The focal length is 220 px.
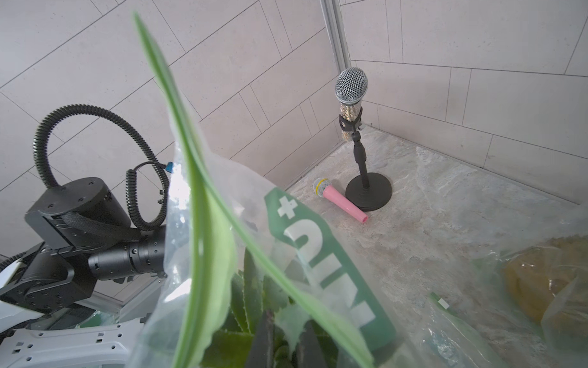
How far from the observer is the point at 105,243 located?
0.23m

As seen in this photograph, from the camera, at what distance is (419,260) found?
43.7cm

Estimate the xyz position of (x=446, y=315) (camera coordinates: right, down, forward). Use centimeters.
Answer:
(25.6, 20.8, 36.8)

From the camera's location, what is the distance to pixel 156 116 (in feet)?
1.75

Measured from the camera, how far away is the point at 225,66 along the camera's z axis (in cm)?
56.4

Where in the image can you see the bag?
(333, 267)

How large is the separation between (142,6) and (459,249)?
776 mm

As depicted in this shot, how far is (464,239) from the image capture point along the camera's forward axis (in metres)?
0.43

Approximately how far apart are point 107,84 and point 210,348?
0.60 m

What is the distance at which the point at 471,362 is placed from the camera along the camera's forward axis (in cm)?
32.4

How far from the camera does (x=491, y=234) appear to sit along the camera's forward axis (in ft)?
1.38

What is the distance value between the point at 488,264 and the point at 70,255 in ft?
2.04

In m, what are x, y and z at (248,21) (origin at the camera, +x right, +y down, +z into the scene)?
(-0.114, -0.371, 0.546)

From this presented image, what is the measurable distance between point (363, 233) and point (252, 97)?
46.0 centimetres

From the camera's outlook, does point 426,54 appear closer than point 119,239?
No

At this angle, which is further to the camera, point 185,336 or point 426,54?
point 426,54

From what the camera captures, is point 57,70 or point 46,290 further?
point 57,70

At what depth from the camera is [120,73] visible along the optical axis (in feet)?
1.54
